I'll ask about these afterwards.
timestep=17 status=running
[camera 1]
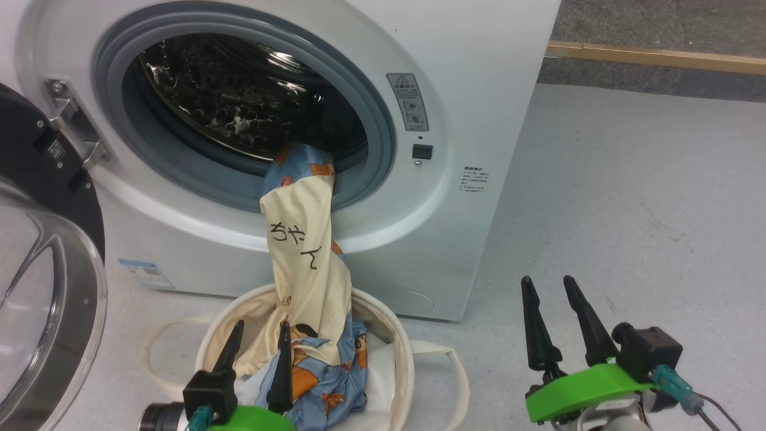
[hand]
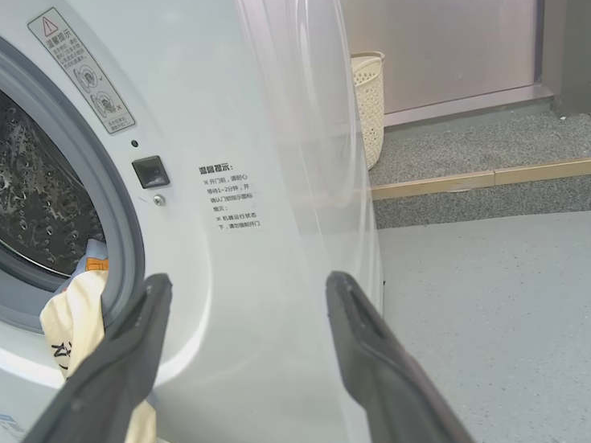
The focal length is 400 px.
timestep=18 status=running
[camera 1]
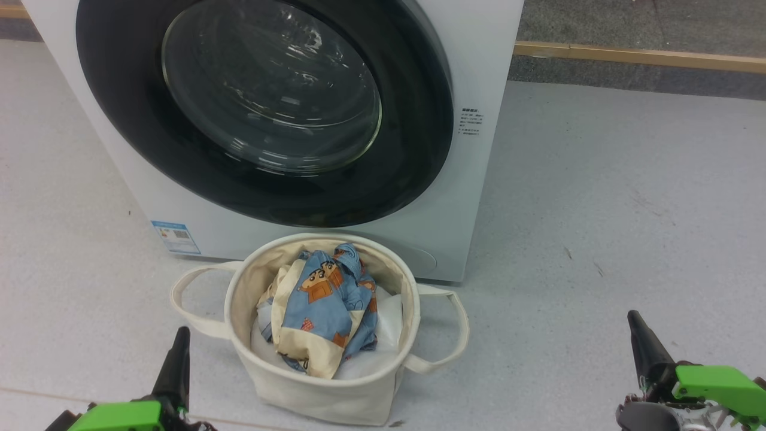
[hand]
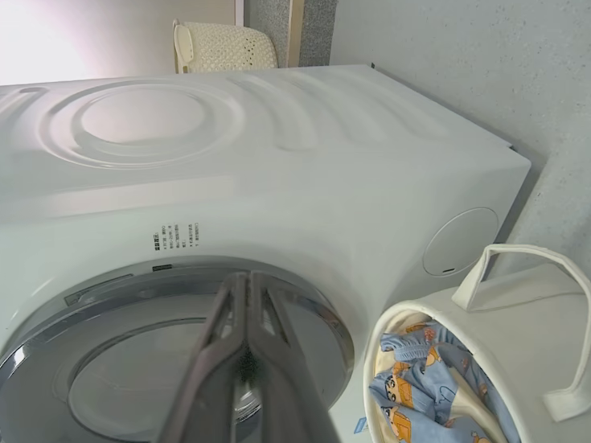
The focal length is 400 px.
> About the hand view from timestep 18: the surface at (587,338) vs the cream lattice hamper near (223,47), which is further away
the cream lattice hamper near (223,47)
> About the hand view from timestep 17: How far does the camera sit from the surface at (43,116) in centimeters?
25.7 cm
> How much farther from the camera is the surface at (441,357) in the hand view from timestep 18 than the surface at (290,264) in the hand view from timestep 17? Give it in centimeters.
17.8 cm
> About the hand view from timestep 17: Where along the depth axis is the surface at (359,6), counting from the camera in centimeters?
104.5 cm
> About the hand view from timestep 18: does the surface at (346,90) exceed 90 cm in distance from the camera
no
